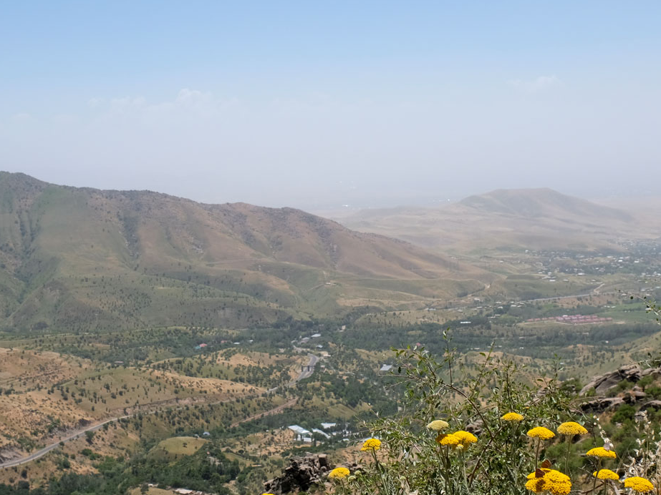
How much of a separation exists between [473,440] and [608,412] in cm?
1770

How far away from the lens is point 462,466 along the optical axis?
18.7ft

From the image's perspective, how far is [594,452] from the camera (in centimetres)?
520

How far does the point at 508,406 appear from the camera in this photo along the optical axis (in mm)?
7540

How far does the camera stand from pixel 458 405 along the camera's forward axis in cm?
807

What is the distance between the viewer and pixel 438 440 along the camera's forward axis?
5505mm

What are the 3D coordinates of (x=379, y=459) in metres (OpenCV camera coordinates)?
(0.57, 2.63, 7.26)

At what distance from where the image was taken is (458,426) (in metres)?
7.00

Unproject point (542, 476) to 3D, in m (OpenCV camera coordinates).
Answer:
(1.60, 1.79, 4.69)

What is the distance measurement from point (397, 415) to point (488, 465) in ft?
9.22

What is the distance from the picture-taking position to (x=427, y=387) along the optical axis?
7.31 metres

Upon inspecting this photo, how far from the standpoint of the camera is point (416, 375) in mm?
7363

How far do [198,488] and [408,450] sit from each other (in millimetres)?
65950

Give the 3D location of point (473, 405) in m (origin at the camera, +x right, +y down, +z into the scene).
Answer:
(1.63, 1.89, 7.12)

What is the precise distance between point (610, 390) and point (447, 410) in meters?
20.4

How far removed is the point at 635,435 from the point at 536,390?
9.02 meters

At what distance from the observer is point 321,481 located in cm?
1657
